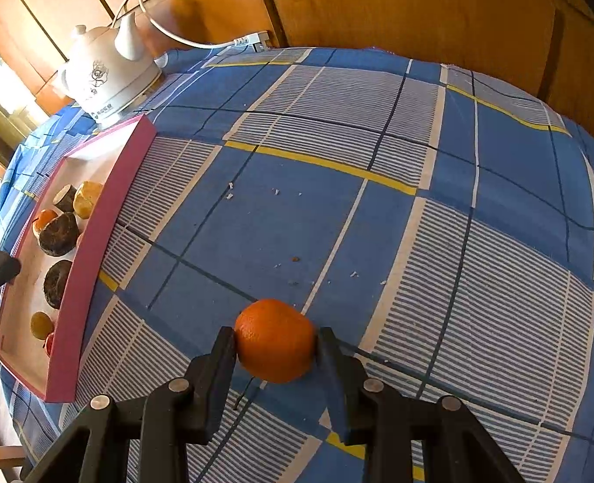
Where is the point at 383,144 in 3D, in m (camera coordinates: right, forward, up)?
(0.068, 0.194, 0.077)

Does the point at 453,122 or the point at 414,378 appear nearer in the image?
the point at 414,378

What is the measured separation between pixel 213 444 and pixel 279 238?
0.14 metres

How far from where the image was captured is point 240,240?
17.7 centimetres

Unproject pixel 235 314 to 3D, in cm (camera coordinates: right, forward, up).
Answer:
(-3.7, 15.3, -4.4)

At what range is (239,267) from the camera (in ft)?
0.55

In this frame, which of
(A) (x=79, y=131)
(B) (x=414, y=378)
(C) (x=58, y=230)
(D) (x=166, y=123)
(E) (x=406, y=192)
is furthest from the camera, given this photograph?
(A) (x=79, y=131)

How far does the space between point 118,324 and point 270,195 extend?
0.15m

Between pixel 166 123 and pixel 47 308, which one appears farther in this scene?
pixel 166 123

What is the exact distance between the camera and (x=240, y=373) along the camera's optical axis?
0.14 m

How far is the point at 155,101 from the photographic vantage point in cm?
32.4

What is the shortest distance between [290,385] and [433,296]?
0.09 metres

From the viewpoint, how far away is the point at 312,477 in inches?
3.87

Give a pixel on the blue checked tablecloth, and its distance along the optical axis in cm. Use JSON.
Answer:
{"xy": [412, 241], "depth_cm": 15.4}

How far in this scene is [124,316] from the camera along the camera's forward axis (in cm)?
16.4

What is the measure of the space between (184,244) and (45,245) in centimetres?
17.0

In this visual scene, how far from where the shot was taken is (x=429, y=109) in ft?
0.67

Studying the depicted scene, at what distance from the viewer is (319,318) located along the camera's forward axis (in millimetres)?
144
